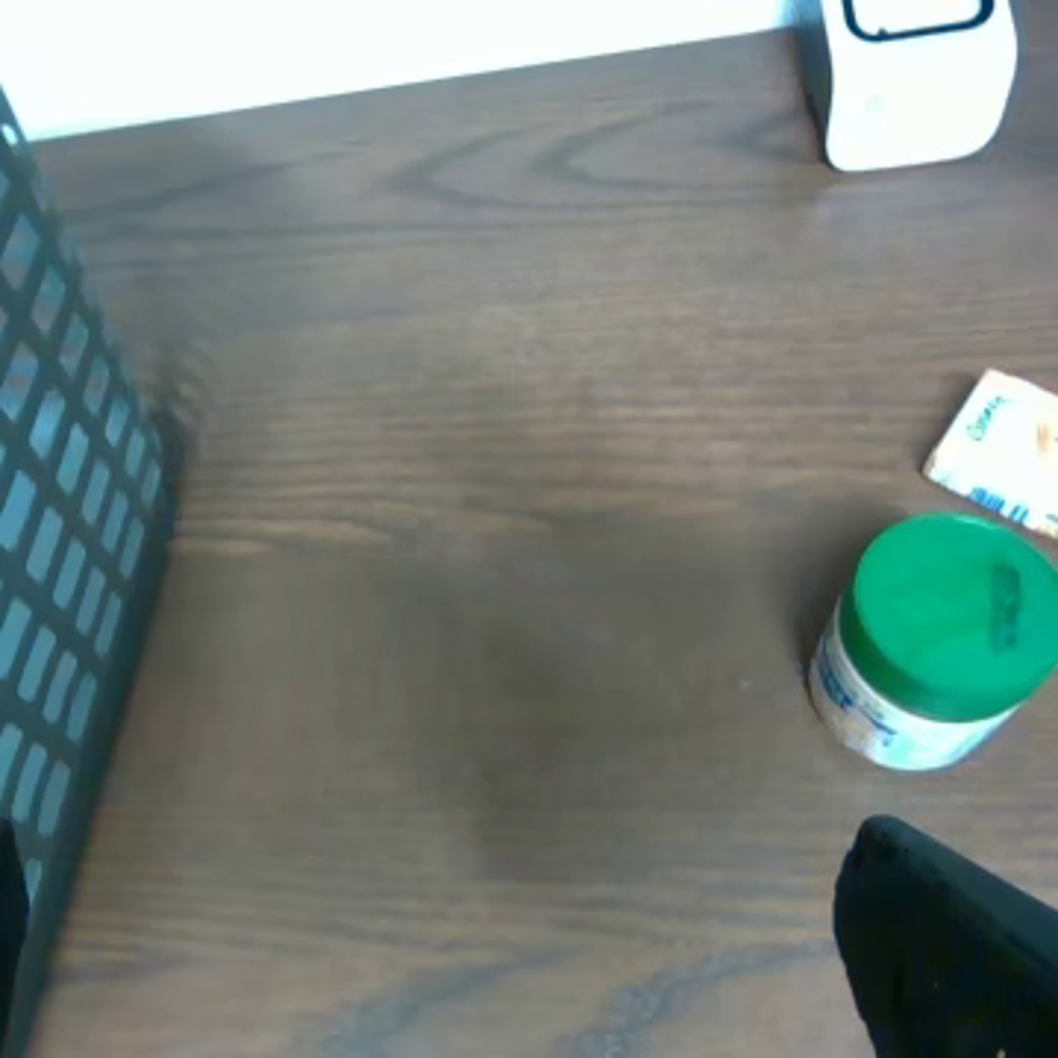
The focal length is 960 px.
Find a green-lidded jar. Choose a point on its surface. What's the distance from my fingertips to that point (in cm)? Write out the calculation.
Where the fingertips would meet: pixel (414, 867), depth ≈ 9.5 cm
Green-lidded jar: pixel (941, 645), depth ≈ 29.6 cm
Ahead = object depth − fingertip depth = 29.6 − 9.5 = 20.1 cm
Right of the fingertips ≈ 16.3 cm
Down from the fingertips ≈ 0.2 cm
Distance = √(ahead² + right² + down²) = √(20.1² + 16.3² + 0.2²) = 25.9 cm
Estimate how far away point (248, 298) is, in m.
0.546
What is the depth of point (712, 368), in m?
0.470
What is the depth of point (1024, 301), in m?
0.459
